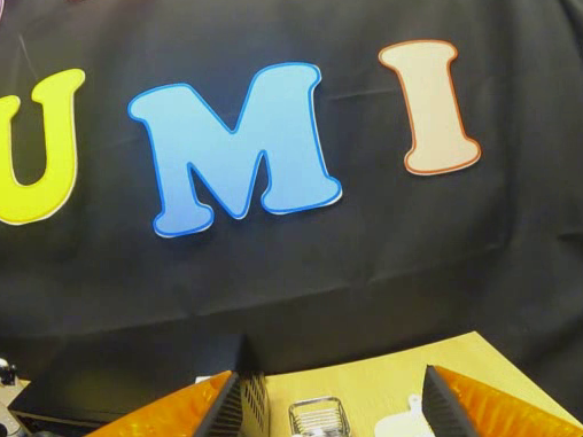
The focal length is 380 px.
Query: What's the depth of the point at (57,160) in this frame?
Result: about 58.4 centimeters
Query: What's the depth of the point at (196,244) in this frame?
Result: about 62.7 centimeters
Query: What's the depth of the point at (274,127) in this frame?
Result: about 60.7 centimeters
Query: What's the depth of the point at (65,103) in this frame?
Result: about 57.6 centimeters
